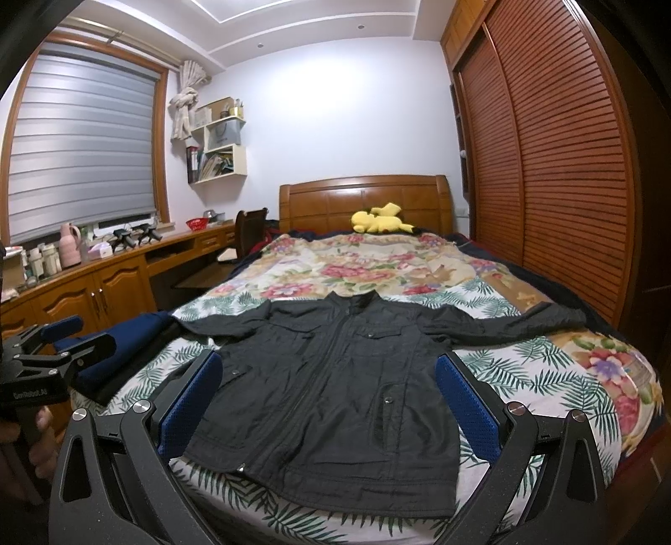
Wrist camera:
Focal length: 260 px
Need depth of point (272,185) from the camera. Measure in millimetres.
Roughly 2204 mm
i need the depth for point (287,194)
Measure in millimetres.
Roughly 2152 mm
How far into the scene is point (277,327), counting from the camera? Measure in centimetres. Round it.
Roughly 68 cm
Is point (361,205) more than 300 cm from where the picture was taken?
No
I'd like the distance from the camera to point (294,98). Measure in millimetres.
Roughly 1939 mm
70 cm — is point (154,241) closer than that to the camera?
No
